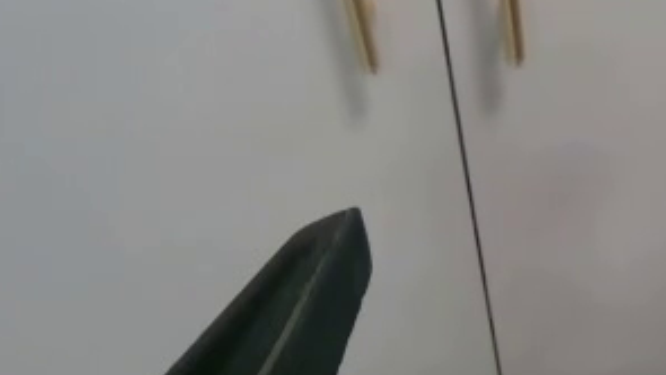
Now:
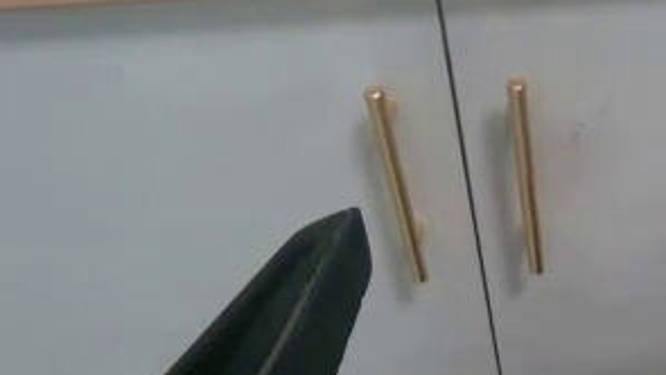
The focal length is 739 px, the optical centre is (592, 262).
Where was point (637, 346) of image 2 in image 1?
[640, 194]
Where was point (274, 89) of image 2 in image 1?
out of view
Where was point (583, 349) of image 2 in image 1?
[575, 195]
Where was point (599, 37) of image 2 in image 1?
out of view
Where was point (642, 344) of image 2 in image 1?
[646, 191]
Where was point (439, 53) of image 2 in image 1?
out of view
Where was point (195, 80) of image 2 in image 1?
out of view
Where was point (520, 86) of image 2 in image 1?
out of view
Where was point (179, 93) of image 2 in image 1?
out of view
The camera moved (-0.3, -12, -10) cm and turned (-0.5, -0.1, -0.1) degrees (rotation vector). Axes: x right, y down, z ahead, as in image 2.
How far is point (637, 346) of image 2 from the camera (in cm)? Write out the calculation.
Same point in image 1: (640, 194)
Lens distortion: small
Corrected for the turn = (640, 194) rotated by (0.5, 0.1, 0.1) degrees = (641, 188)
Shift in y = 188 - 346 = -158 px
Pixels from centre = 188 - 262 = -74 px
Depth = (focal length × move down - pixels from centre × move ahead) / shift = (739 × (-12) - (-74) × (-10)) / (-158) = (-8868 - 740) / (-158) = -9608 / (-158) = 60.8 cm
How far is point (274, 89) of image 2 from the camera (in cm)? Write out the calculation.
Same point in image 1: out of view, so can't triangulate
Depth by eye ≈ 40.5 cm
